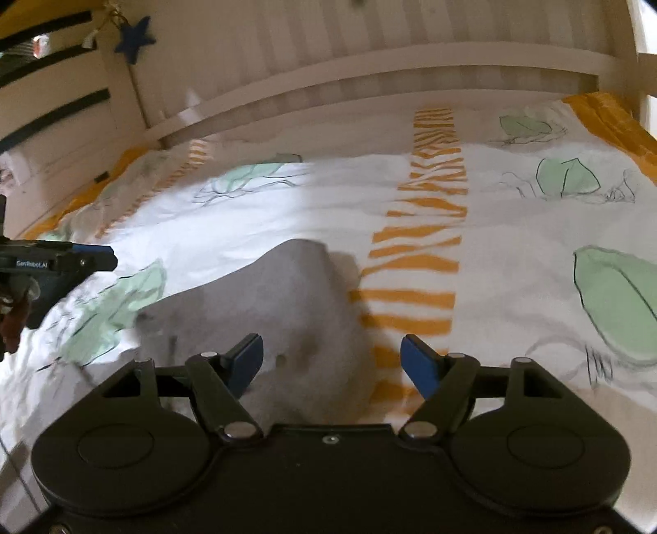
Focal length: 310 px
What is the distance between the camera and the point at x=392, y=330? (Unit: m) 0.237m
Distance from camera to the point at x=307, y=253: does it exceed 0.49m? nope
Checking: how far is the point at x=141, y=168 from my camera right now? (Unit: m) 1.010m
